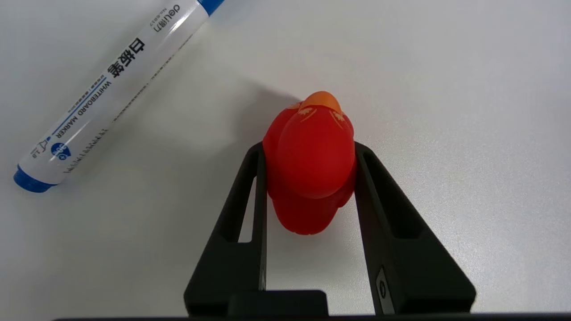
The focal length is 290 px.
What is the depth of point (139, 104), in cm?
13.3
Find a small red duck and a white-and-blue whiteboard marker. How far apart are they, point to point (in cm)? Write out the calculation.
Small red duck: at (310, 165), depth ≈ 9.3 cm
White-and-blue whiteboard marker: at (111, 84), depth ≈ 11.7 cm
Gap in the image plane ≈ 8.6 cm
Depth gap = 11.7 - 9.3 = 2.4 cm
Straight-line distance = √(gap in the image plane² + depth gap²) = √(8.6² + 2.4²) = 8.9 cm
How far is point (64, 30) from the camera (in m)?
0.133
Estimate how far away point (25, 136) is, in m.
0.132
